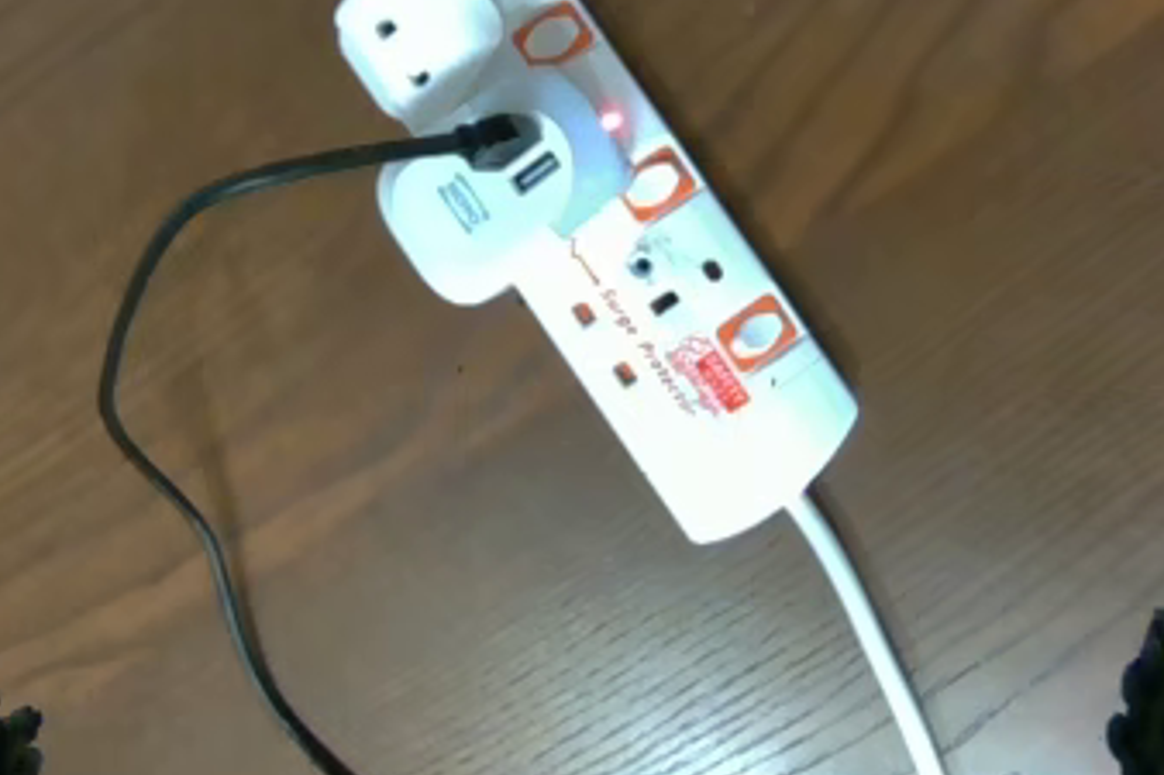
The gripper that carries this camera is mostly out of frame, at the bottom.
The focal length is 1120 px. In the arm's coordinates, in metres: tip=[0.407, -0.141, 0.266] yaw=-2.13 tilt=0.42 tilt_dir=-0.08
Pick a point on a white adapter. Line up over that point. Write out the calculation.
White adapter: pixel (590, 225)
Spot straight below the gripper: (690, 406)
Offset right in the picture ≈ -0.031 m
Offset up in the picture ≈ 0.055 m
Picture right, in the arm's axes = (cos(yaw), sin(yaw)) = (cos(-2.13), sin(-2.13)) = (-0.531, -0.848)
Picture up, in the arm's axes = (-sin(yaw), cos(yaw)) = (0.848, -0.531)
Move = offset right × picture right + offset up × picture up = -0.031 × (-0.531, -0.848) + 0.055 × (0.848, -0.531) = (0.063, -0.003) m
Goal = tip + move = (0.407, -0.141) + (0.063, -0.003) = (0.470, -0.144) m
Length of the move = √(0.063² + (-0.003)²) = 0.063 m
Lined up before the move (within 0.02 m)? 0.063 ≥ 0.02, so no
